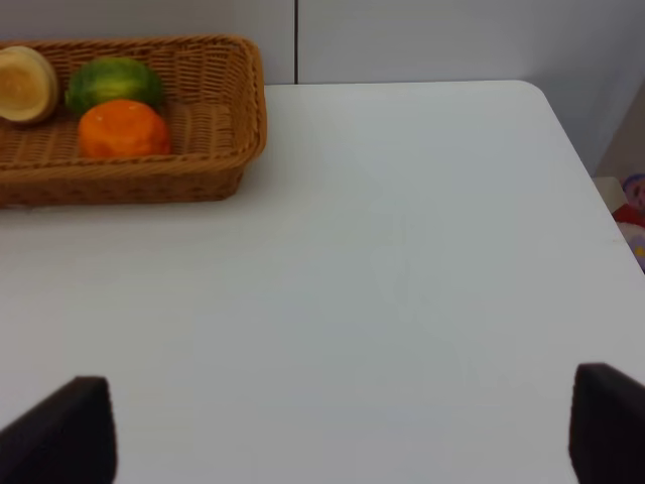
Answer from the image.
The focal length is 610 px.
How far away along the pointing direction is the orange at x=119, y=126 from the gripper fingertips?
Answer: 0.404 m
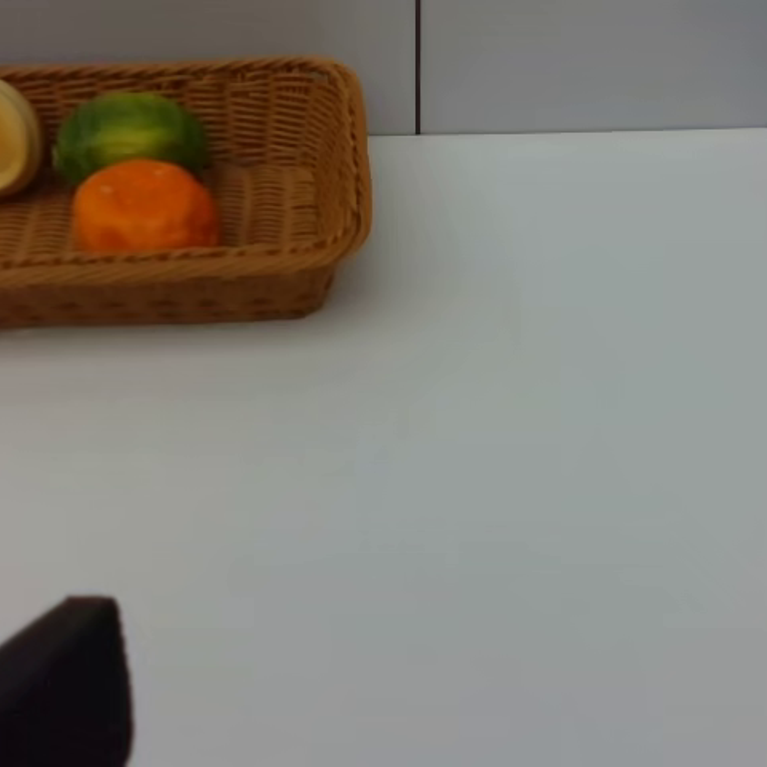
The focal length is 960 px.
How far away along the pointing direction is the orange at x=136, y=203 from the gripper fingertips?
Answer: 0.404 m
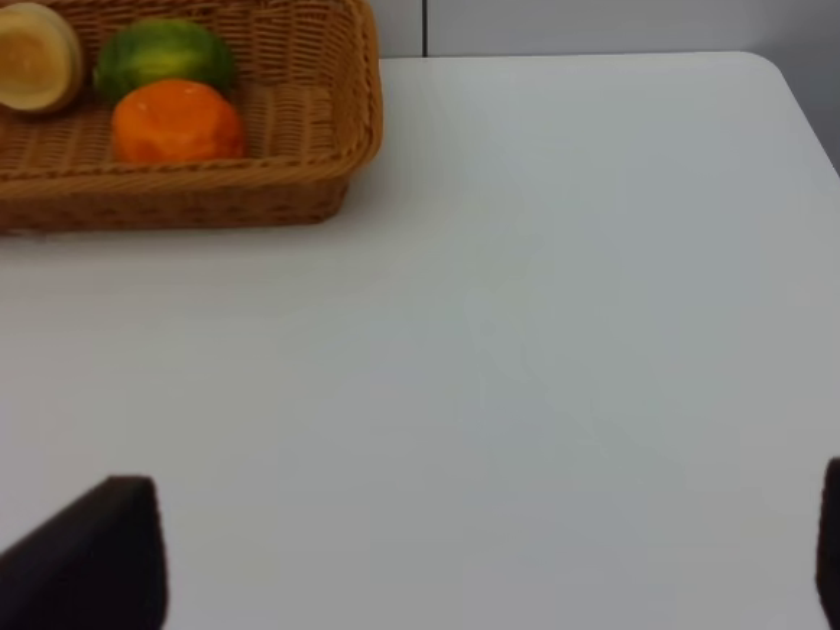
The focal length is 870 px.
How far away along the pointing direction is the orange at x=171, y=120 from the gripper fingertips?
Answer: 0.403 m
